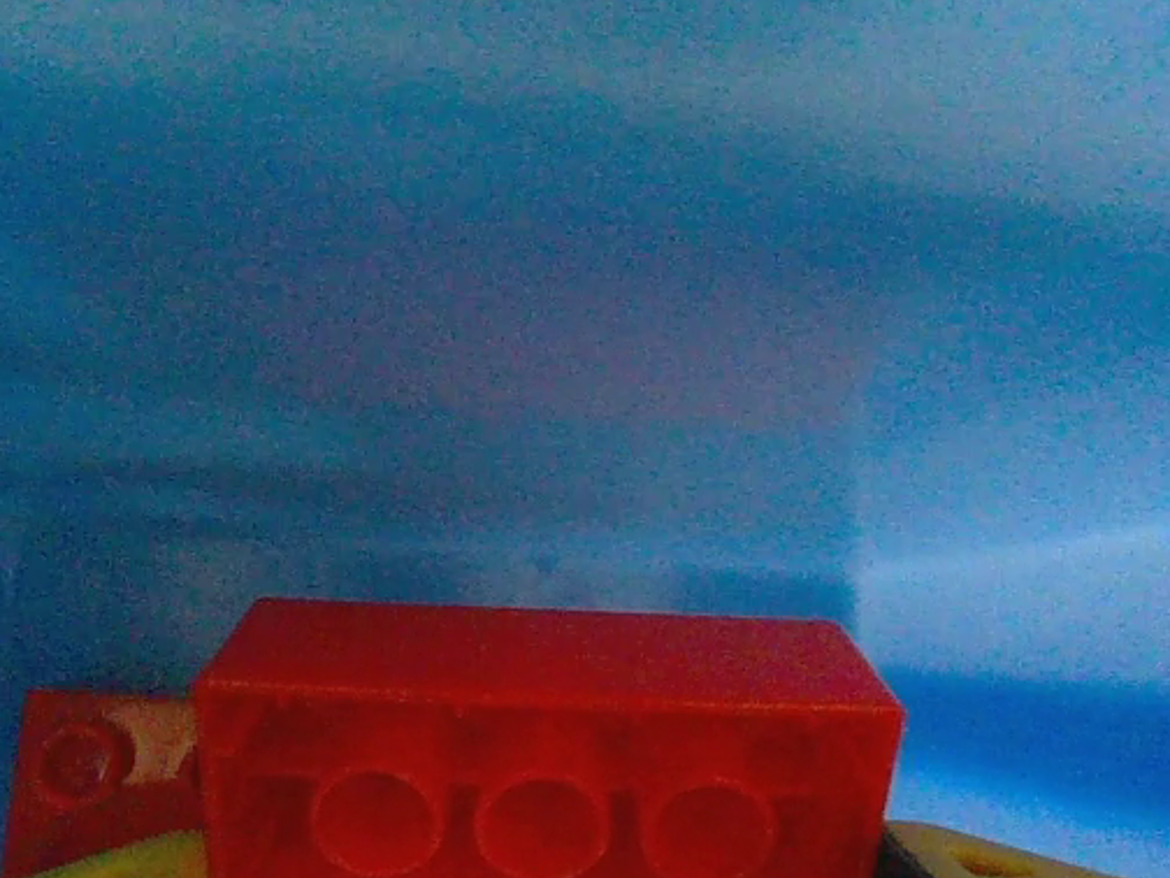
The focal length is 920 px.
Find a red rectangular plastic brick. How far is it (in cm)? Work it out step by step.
Position in the image: (530, 788)
Edge pixels: (202, 776), (884, 802)
Size in pixels = sqrt((884 - 202)^2 + (802 - 776)^2) = 682 px
True size ≈ 6.4 cm
Distance from the camera = focal length * true size / size in pixels = 920 * 6.4 / 682 = 8.6 cm
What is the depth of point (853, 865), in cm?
8.7
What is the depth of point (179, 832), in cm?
8.9
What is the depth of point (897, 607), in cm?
12.6
